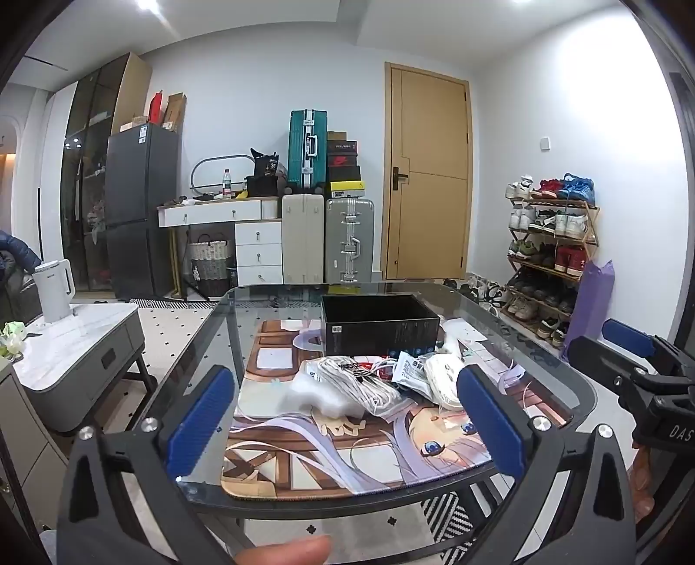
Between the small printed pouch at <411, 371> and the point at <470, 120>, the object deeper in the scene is the point at <470, 120>.
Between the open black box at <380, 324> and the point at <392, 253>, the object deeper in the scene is the point at <392, 253>.
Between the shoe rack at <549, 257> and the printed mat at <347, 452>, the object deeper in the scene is the shoe rack.
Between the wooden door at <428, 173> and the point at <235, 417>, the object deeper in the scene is the wooden door at <428, 173>.
